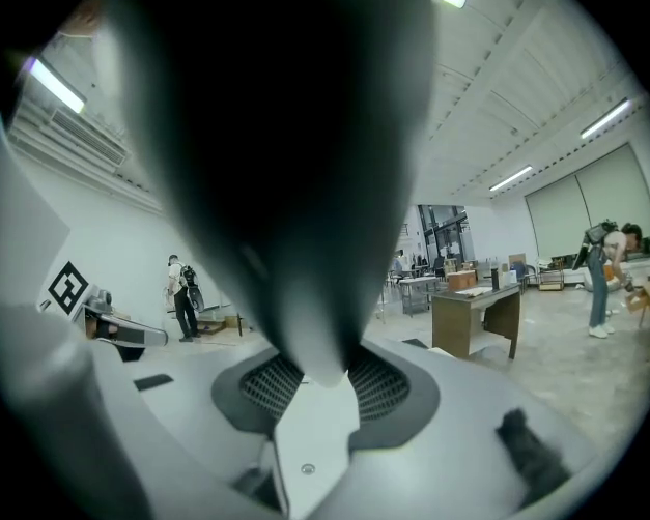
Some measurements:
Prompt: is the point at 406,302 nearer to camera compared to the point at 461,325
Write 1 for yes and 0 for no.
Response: 0

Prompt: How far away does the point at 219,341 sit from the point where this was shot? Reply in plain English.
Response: It's 8.0 ft away.

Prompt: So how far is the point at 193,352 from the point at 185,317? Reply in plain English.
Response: approx 2.9 ft

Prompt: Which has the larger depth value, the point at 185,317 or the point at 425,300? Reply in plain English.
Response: Farther: the point at 425,300

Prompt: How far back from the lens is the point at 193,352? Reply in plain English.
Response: Roughly 6.2 ft.

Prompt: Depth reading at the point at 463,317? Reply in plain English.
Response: 3.0 ft.

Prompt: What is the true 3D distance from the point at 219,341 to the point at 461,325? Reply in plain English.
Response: That's roughly 11.7 ft.

